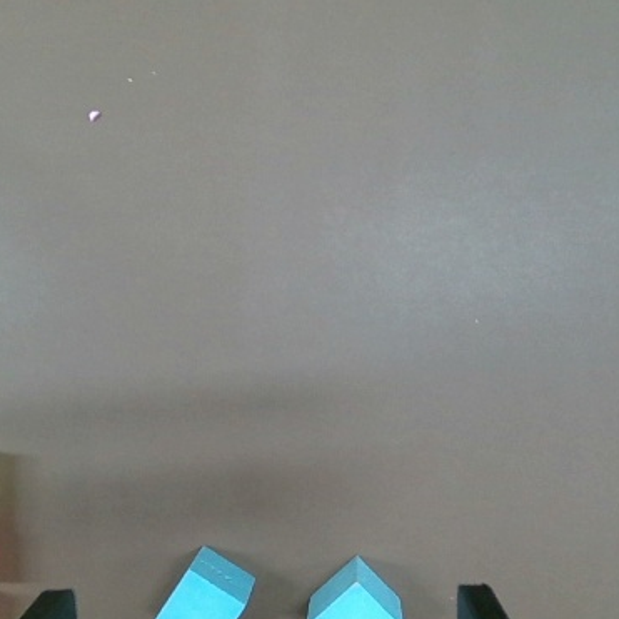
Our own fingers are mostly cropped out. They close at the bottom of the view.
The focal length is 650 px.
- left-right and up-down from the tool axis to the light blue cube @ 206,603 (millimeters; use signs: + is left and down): 77, 194
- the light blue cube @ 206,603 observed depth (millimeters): 555
